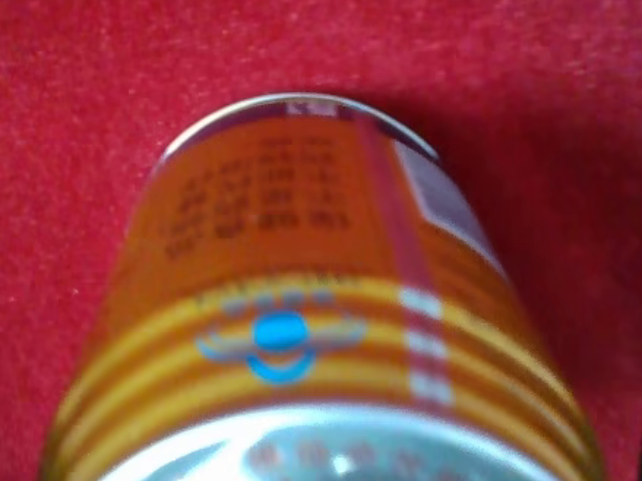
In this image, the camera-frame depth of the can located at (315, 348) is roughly 8.3 cm.
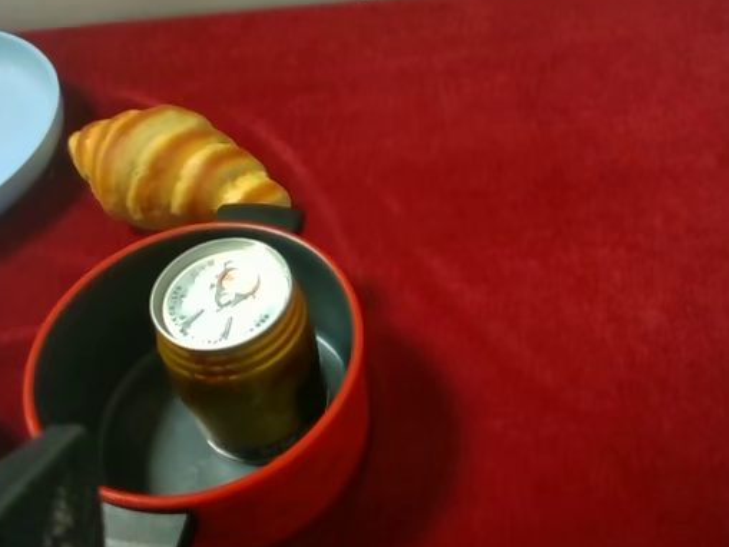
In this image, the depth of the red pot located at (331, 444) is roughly 36.7 cm.
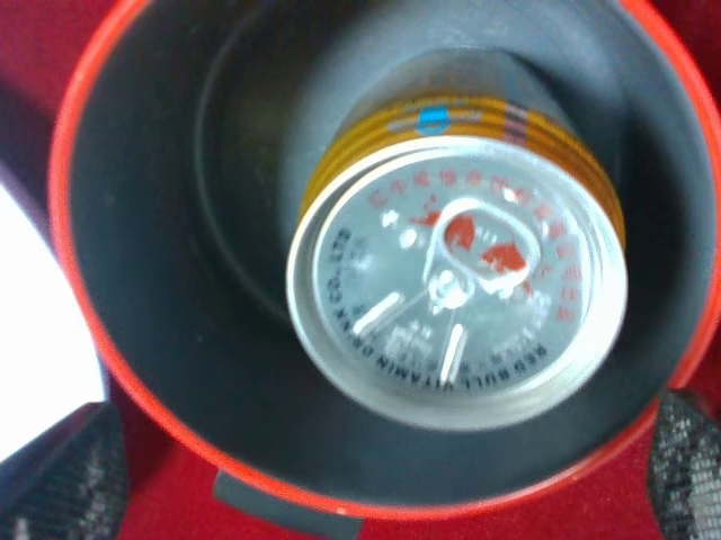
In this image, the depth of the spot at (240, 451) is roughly 18.5 cm.
